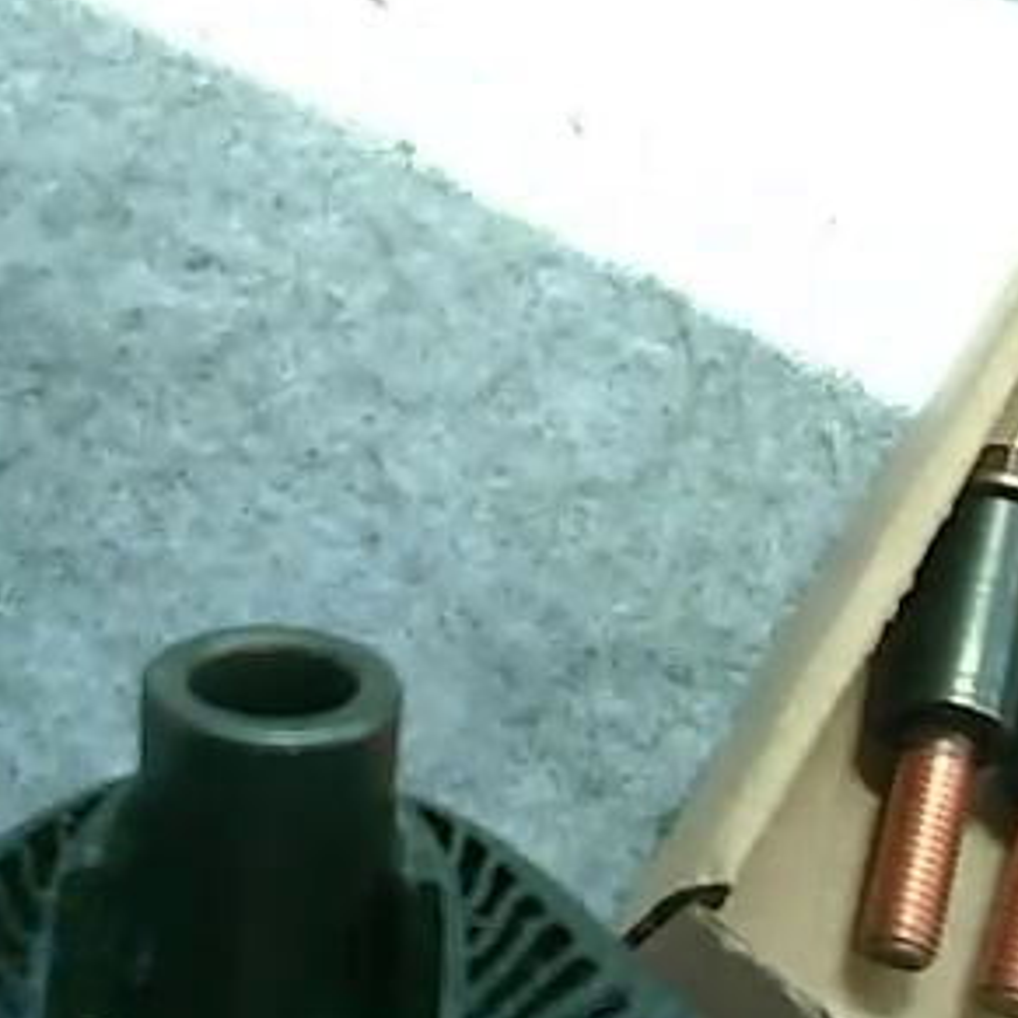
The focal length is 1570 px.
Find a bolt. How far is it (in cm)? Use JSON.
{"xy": [960, 638], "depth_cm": 20.9}
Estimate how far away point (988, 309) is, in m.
0.242
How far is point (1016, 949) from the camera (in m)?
0.196
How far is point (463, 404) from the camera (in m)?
0.238
